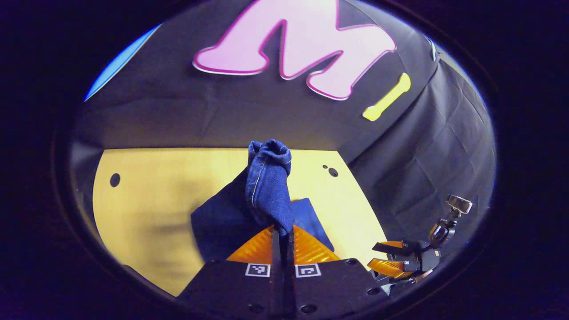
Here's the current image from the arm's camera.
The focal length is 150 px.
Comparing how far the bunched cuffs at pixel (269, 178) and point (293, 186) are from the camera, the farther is point (293, 186).
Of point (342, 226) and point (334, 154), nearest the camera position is point (342, 226).
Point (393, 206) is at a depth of 64.4 centimeters.
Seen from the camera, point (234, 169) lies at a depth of 41.3 centimeters.
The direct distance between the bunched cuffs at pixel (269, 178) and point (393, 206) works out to 90.4 centimeters.
